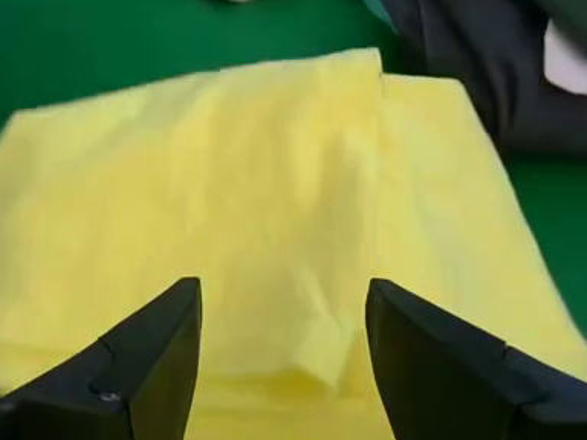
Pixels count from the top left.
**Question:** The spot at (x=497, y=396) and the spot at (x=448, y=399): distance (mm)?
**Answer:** About 12 millimetres

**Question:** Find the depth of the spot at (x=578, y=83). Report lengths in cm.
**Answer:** About 27.8 centimetres

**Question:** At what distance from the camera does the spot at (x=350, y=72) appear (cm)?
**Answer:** About 22.3 centimetres

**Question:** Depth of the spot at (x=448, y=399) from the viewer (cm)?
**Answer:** About 7.5 centimetres

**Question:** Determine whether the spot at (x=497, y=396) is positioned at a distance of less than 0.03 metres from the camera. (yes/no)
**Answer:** No

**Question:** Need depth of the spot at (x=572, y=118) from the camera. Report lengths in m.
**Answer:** About 0.288 metres

